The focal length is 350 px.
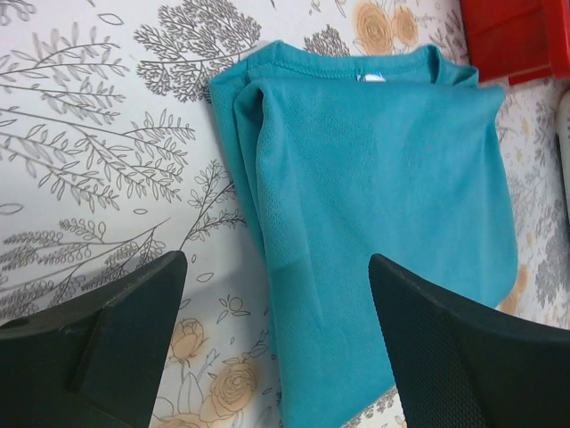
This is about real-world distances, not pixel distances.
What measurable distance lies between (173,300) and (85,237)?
4.7 centimetres

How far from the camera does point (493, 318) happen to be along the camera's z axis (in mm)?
78

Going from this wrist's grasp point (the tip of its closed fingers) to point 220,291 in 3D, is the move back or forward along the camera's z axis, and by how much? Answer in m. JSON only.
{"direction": "forward", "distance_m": 0.029}

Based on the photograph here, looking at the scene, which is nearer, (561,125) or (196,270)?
(196,270)

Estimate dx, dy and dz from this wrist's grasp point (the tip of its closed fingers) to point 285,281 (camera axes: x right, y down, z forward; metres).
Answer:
(0.005, 0.013, 0.021)

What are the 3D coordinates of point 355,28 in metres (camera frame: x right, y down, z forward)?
(0.053, -0.129, 0.238)

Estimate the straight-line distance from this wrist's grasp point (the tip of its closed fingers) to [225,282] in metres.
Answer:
0.043

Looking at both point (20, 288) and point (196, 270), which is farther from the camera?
point (196, 270)

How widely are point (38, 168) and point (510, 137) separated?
43.2 centimetres

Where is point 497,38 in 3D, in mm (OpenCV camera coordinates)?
(189, -154, 298)

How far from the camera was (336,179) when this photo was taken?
0.195m

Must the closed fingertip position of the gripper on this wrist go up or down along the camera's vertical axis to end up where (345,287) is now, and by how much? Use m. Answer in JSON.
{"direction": "down", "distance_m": 0.021}

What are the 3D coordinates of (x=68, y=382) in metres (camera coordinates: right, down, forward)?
(-0.042, 0.033, 0.069)

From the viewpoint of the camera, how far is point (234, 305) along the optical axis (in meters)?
0.183

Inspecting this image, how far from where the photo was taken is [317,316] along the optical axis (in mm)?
180

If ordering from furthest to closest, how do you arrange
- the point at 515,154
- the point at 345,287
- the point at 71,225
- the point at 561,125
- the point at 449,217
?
the point at 561,125
the point at 515,154
the point at 449,217
the point at 345,287
the point at 71,225

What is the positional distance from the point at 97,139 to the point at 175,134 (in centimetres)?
3.4

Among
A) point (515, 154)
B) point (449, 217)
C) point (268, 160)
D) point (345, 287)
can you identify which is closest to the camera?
point (268, 160)

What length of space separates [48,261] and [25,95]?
6.4cm

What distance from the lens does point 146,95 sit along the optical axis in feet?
0.517

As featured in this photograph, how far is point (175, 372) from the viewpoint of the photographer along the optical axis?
16.4 cm

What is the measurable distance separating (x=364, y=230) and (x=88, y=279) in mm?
144

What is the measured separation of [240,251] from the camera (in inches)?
7.28

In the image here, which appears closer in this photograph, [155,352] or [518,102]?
[155,352]

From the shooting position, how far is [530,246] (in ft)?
1.345

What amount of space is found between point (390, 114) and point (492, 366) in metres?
0.182

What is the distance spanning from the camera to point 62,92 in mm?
139
